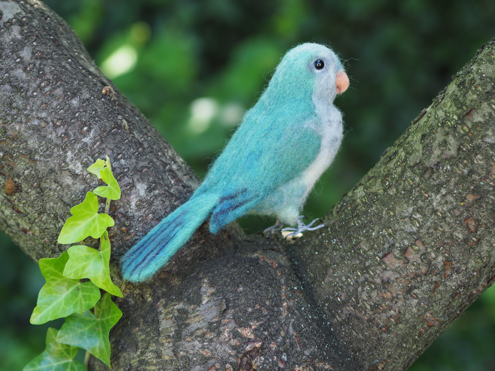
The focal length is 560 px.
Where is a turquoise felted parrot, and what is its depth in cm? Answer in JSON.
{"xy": [261, 160], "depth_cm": 24.2}
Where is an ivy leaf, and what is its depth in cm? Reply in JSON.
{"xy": [61, 293], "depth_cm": 22.2}
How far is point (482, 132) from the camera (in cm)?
20.0
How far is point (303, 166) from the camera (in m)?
0.248
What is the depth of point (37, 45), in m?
0.230
